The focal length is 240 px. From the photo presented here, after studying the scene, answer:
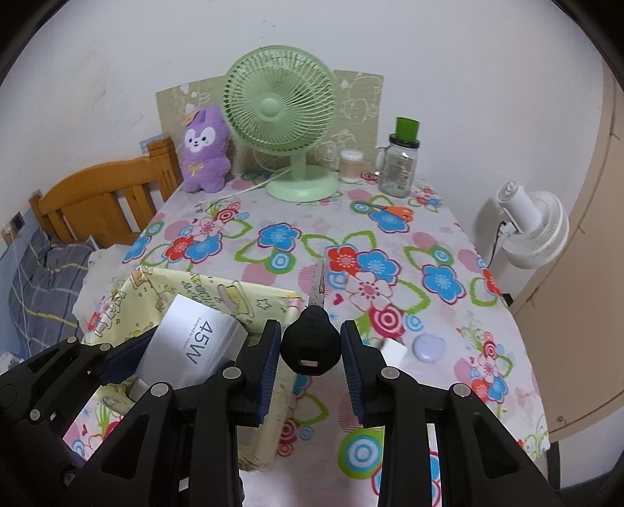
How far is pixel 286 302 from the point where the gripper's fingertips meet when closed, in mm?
88

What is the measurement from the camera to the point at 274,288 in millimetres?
211

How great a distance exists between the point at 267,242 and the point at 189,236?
0.541ft

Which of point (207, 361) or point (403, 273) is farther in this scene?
point (403, 273)

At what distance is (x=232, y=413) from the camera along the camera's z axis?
0.212ft

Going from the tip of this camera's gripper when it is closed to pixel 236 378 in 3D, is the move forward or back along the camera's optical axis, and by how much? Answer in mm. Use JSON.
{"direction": "back", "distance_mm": 55}

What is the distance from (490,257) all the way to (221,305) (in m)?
0.822

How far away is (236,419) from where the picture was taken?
0.066 metres

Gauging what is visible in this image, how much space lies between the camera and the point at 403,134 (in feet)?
1.401

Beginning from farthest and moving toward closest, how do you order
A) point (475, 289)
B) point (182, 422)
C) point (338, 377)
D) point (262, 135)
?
1. point (262, 135)
2. point (475, 289)
3. point (338, 377)
4. point (182, 422)

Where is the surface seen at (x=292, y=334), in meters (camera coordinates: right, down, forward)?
(-0.009, 0.033, 0.117)

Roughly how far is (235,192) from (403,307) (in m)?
0.446

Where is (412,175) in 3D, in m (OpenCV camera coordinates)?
(0.233, -0.208, 0.484)

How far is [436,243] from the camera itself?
1.345 feet

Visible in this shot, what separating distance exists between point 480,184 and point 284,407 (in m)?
0.839

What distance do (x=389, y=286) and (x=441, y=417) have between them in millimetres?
286

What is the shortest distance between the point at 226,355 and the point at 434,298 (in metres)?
0.311

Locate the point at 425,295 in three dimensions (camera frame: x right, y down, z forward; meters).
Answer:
(0.171, 0.041, 0.327)

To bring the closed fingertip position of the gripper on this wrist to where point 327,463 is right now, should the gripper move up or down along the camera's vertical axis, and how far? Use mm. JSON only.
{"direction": "down", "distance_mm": 157}

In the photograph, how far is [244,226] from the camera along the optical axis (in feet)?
1.432

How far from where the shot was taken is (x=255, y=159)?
59.9 cm

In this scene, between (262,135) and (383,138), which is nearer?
(262,135)

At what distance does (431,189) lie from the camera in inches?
22.37

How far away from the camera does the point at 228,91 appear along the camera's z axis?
0.328 metres

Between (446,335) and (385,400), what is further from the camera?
(446,335)

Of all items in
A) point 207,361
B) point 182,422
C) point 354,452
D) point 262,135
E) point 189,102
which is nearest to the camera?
point 182,422

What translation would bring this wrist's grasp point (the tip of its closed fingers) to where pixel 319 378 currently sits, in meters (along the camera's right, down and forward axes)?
(0.010, 0.087, 0.117)
